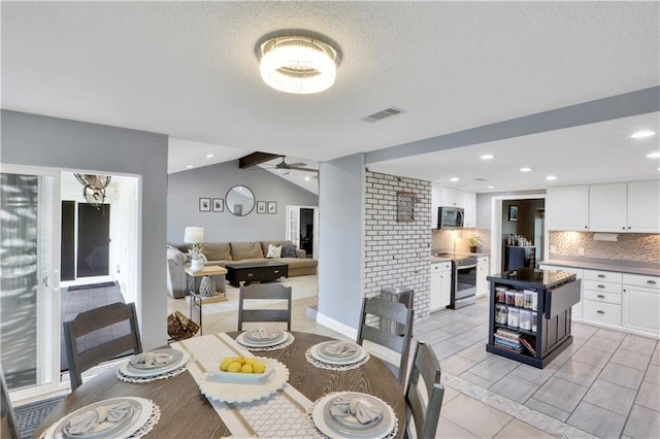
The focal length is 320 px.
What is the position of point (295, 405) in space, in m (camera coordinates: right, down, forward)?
(-0.14, 0.74, 1.26)

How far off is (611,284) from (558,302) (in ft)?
6.12

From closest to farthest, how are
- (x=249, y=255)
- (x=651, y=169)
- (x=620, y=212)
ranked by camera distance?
(x=651, y=169) → (x=620, y=212) → (x=249, y=255)

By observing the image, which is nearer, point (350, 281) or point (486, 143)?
point (486, 143)

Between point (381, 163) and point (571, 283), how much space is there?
259 centimetres

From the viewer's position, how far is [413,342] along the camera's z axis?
148 inches

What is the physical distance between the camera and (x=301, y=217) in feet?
33.2

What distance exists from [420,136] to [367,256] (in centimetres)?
159

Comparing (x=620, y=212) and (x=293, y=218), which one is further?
(x=293, y=218)

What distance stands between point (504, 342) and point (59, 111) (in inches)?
186

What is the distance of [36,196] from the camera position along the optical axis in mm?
2715

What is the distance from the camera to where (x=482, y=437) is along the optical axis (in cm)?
216

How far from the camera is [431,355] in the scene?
1.26 metres

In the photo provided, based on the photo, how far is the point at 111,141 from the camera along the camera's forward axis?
2895 millimetres

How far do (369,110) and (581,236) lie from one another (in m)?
4.87

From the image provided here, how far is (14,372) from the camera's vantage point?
8.66 ft

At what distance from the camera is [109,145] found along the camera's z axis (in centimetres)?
289

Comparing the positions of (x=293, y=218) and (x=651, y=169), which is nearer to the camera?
(x=651, y=169)

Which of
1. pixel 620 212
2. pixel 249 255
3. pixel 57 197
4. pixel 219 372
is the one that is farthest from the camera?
pixel 249 255

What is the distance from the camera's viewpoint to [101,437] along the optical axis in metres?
1.02

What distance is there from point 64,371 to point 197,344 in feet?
7.04

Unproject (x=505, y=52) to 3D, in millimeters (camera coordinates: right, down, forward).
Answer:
(860, -820, 1554)

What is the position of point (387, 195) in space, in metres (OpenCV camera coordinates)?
(0.77, -0.33, 4.29)
